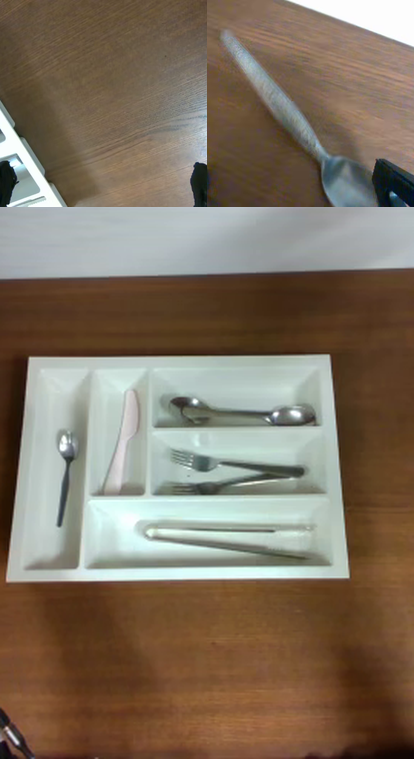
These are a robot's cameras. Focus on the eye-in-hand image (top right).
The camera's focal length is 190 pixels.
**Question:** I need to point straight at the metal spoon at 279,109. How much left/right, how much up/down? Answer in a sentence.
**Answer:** Correction is 0.7 cm left and 1.8 cm up.

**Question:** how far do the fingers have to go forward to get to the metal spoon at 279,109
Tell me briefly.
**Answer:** About 3.3 cm along the axis.

